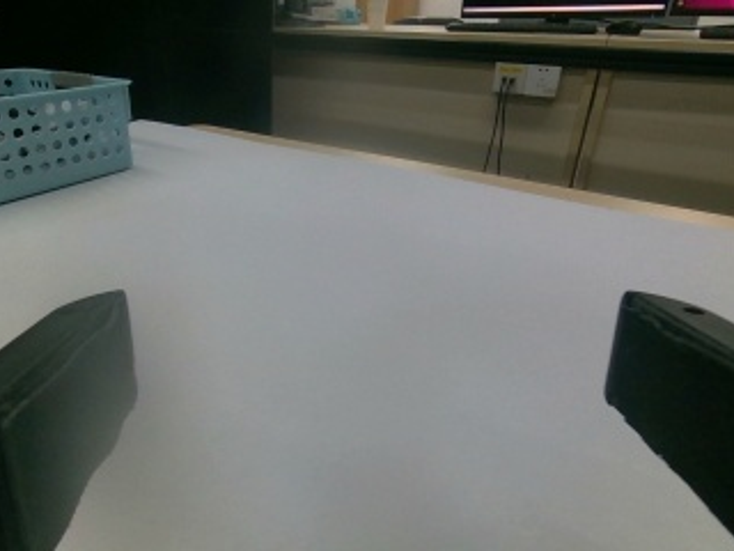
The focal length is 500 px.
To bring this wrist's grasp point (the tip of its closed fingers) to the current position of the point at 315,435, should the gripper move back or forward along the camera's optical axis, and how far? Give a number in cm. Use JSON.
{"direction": "forward", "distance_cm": 8.1}

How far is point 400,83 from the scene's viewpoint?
5.060 ft

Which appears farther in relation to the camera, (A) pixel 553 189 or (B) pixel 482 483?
(A) pixel 553 189

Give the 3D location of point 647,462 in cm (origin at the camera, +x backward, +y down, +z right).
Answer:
(-19.2, 6.9, 10.3)

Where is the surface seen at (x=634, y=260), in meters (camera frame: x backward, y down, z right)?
(-0.339, -0.010, 0.173)

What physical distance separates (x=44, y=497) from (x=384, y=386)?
0.169m

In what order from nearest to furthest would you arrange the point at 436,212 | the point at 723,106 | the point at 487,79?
the point at 436,212
the point at 723,106
the point at 487,79

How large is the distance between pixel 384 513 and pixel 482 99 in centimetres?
145.4

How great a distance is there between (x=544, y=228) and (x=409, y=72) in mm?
1275

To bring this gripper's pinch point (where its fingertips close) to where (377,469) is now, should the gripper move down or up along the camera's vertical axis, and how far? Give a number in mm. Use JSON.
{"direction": "down", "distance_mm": 64}

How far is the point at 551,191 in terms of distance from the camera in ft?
1.702

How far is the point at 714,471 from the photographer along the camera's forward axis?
0.232ft

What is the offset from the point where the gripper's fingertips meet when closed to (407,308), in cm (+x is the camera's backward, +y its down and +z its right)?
(-16.4, 1.2, 2.2)

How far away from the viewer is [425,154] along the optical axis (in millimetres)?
1610

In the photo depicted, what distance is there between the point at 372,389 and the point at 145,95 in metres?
1.083

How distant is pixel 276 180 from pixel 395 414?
0.306m

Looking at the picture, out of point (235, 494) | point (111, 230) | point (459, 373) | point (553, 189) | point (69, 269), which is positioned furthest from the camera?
point (553, 189)

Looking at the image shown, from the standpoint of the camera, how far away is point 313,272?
308 mm

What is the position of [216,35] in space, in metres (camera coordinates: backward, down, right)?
(-1.206, -0.596, -0.374)

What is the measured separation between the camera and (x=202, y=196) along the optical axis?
41.8 cm

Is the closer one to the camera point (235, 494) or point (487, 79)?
point (235, 494)

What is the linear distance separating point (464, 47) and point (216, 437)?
4.751ft

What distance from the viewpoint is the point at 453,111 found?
1.511 meters

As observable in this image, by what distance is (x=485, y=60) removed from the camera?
4.617ft

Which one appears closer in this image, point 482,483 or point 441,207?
point 482,483

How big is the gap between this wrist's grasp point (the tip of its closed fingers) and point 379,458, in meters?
0.095

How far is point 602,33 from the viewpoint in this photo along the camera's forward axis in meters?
1.228
